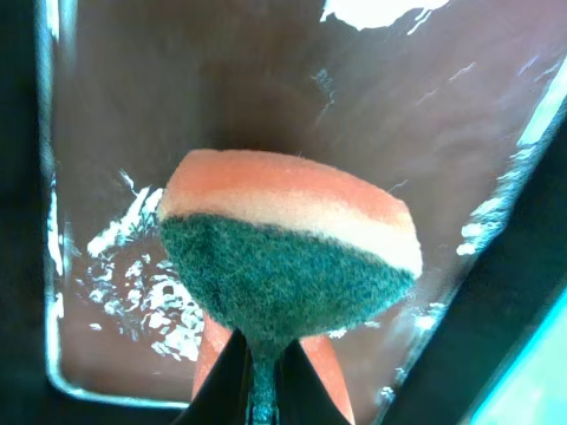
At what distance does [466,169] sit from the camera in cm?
14.3

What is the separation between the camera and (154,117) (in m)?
0.13

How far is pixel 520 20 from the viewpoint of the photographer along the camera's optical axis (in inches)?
4.77

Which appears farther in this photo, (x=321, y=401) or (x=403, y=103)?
(x=403, y=103)

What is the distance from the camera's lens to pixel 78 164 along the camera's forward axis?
0.449 ft

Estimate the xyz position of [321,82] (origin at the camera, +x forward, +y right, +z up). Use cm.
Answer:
(12.7, 1.2, 4.3)

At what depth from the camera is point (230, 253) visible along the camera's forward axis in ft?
0.25

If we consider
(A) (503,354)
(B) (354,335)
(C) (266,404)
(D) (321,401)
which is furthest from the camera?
(B) (354,335)

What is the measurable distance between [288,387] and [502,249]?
0.403 feet

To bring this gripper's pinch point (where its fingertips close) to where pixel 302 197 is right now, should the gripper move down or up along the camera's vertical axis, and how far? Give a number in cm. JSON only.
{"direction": "up", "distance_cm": 3.7}

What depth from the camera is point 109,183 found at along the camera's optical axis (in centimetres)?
14.1

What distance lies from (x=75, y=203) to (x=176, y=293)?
56 millimetres

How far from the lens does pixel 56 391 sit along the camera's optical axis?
18.3cm

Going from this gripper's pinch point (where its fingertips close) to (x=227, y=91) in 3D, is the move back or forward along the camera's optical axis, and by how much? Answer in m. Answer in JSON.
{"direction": "forward", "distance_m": 0.033}

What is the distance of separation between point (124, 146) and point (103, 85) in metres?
0.02

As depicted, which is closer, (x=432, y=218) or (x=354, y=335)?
(x=432, y=218)

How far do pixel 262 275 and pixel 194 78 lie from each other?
0.08m

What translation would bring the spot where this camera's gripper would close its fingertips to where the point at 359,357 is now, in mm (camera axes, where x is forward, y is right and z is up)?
(91, 43, -36)

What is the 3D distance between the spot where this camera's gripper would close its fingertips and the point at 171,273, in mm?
78

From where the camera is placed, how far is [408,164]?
0.14 m

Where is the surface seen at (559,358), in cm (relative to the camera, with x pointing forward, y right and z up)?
(18.9, 13.2, -7.0)

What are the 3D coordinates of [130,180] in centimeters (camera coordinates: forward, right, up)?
(14.0, -5.7, 1.2)

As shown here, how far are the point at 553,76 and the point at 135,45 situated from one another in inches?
5.36

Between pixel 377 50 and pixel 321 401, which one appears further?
pixel 377 50

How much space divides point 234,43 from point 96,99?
5.1 cm

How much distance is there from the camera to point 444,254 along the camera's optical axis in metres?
0.16

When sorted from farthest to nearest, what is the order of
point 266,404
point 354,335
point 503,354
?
point 354,335 → point 503,354 → point 266,404
